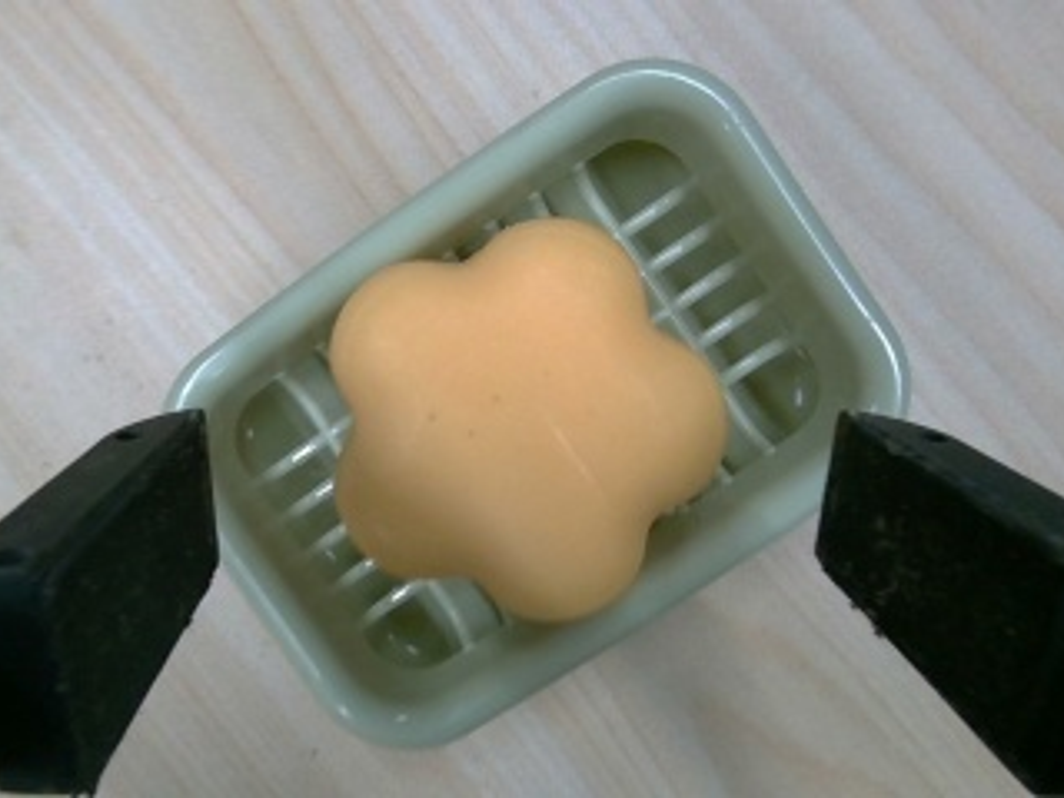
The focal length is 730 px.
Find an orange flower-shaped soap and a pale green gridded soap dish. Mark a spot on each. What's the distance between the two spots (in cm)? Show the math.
Orange flower-shaped soap: at (536, 437), depth: about 10.7 cm
Pale green gridded soap dish: at (643, 157), depth: about 13.8 cm
Difference across the image: about 5.7 cm
Depth difference = 13.8 - 10.7 = 3.1 cm
Distance = sqrt(difference across the image^2 + depth difference^2) = sqrt(5.7^2 + 3.1^2) = 6.5 cm
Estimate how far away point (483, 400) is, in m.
0.108
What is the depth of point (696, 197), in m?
0.138
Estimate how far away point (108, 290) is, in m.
0.162
